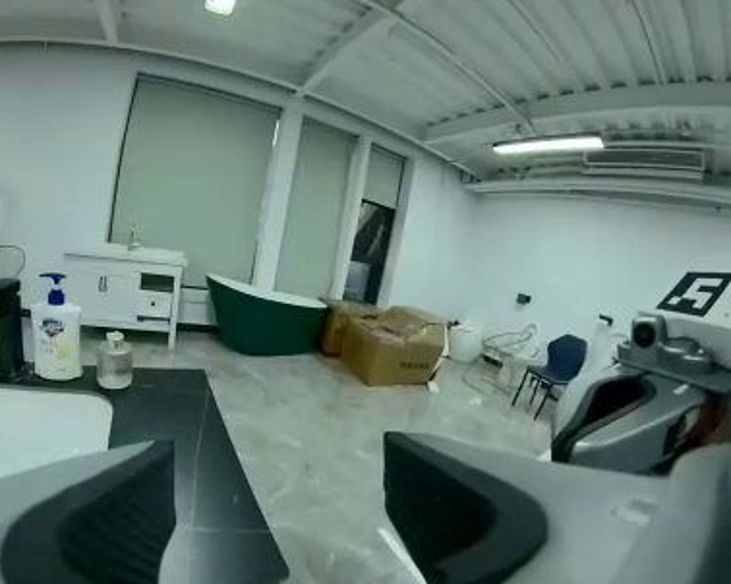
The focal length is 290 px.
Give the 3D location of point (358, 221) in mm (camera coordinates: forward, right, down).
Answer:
(3865, -69, -928)

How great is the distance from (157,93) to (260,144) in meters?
1.196

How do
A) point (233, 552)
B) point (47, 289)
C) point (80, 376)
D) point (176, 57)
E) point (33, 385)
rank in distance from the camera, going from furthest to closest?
1. point (176, 57)
2. point (47, 289)
3. point (80, 376)
4. point (33, 385)
5. point (233, 552)

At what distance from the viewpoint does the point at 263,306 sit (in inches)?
93.30

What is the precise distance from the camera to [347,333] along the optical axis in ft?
9.761

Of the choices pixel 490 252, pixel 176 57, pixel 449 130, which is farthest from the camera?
pixel 490 252

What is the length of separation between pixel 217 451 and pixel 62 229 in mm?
2886

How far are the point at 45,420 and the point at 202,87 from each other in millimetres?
3292

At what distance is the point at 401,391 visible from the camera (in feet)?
8.569

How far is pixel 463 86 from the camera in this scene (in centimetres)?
257.4

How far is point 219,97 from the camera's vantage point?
2454 mm

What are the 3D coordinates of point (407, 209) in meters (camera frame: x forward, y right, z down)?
(3.963, 0.574, -1.088)

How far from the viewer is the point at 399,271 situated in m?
4.074

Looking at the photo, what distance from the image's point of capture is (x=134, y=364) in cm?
161.4

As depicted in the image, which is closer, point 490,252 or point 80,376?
point 80,376

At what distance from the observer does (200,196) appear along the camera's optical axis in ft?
8.291

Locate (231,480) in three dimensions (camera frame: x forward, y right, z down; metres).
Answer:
(0.305, -0.158, 0.247)

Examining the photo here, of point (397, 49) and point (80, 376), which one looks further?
point (397, 49)

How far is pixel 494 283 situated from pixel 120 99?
5133 millimetres

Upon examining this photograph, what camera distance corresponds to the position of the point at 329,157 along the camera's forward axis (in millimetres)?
3341

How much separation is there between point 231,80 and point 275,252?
6.244 feet

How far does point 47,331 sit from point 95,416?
6.88 inches

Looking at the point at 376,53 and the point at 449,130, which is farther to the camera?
the point at 449,130
